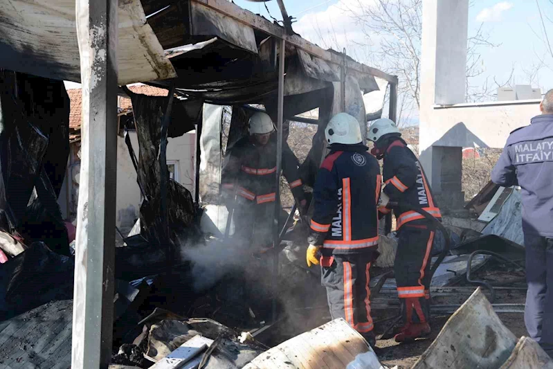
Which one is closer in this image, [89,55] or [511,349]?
[89,55]

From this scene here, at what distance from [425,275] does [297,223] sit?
1895 mm

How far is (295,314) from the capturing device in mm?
5188

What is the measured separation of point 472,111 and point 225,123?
452cm

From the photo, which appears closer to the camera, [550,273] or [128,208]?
[550,273]

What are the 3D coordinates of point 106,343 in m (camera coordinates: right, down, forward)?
(-0.84, 0.78, 2.33)

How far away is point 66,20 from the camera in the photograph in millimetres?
3266

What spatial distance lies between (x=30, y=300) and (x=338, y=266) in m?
2.53

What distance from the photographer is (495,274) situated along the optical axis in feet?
20.4

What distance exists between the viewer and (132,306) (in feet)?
13.0

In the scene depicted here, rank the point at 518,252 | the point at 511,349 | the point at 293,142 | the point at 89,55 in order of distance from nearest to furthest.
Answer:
the point at 89,55 < the point at 511,349 < the point at 518,252 < the point at 293,142

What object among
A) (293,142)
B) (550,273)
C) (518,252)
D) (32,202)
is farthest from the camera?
(293,142)

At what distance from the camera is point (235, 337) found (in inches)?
138

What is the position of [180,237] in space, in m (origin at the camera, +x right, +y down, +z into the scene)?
(-1.16, 0.65, 5.74)

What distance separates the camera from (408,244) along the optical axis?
4555 millimetres

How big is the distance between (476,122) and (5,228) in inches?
300

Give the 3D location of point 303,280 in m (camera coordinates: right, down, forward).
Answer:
(0.31, 1.12, 5.50)

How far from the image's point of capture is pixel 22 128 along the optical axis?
174 inches

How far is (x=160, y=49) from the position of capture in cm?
347

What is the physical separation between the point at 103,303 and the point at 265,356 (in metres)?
0.87

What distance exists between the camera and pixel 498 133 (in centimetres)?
826

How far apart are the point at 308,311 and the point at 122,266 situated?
6.77 feet

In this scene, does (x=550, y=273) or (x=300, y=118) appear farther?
(x=300, y=118)
